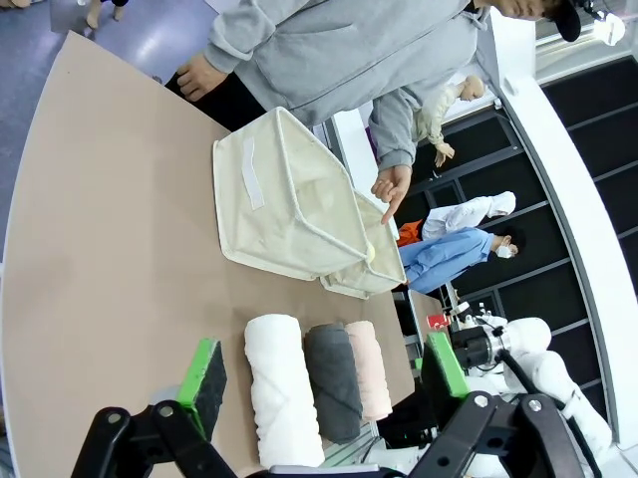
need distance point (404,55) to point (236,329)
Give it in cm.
approx. 60.9 cm
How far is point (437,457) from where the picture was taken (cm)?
approx. 7.6 cm
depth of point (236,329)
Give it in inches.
approx. 19.1 in
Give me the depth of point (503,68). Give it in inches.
approx. 131.7 in
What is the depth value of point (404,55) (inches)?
approx. 26.0 in
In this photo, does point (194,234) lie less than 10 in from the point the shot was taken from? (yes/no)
no
